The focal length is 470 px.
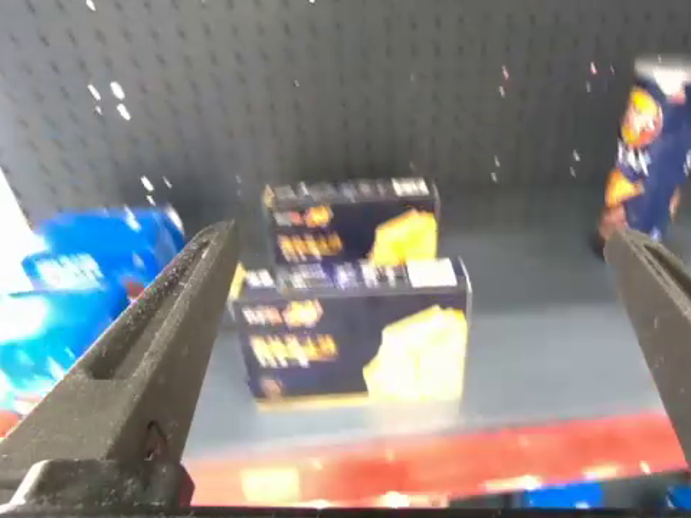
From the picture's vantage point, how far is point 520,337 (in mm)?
416

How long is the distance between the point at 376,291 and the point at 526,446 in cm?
15.8

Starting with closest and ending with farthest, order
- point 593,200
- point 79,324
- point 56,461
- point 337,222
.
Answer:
point 56,461 → point 79,324 → point 337,222 → point 593,200

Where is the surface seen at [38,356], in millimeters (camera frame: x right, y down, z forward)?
(-187, 60, 304)

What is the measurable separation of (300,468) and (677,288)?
0.959 ft

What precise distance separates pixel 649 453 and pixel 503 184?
1.080ft

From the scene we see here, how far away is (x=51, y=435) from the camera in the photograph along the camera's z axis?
0.220 feet

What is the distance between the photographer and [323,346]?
0.342m

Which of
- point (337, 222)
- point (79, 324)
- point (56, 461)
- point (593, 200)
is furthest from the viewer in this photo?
point (593, 200)

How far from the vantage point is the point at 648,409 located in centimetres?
34.6

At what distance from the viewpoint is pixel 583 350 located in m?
0.399

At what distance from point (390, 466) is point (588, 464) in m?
0.139

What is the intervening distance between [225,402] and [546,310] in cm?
30.0

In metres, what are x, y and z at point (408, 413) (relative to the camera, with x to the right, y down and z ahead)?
(0.047, 0.118, 0.356)

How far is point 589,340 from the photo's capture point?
40.9cm

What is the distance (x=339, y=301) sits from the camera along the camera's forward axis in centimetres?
32.0

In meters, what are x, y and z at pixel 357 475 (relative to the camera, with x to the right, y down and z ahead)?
(0.008, 0.149, 0.323)

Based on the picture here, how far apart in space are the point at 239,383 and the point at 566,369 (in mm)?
270

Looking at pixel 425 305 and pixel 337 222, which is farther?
pixel 337 222

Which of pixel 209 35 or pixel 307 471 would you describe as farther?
pixel 209 35

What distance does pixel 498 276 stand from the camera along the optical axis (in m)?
0.487

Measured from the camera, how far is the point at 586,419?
34.3 cm

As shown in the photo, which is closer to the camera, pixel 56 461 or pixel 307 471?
pixel 56 461
